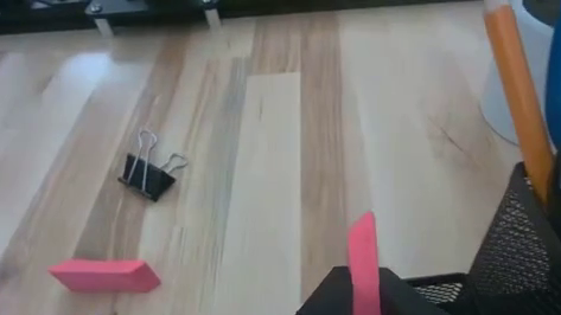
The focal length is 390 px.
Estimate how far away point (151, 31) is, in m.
0.375
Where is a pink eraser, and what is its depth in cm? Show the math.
Location: (87, 276)
Edges: (52, 275), (155, 275)
Apparent size = 155 - 52 = 103 px
Actual size: about 5.1 cm
Distance from the camera = focal length * actual size / apparent size = 390 * 5.1 / 103 = 19.3 cm
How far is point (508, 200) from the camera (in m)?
0.116
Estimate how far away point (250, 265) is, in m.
0.209
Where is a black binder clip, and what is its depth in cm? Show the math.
Location: (147, 178)
Edges: (133, 155), (174, 182)
Apparent size = sqrt((174 - 133)^2 + (182 - 155)^2) = 49 px
Actual size: about 3.0 cm
Distance from the camera = focal length * actual size / apparent size = 390 * 3.0 / 49 = 23.9 cm
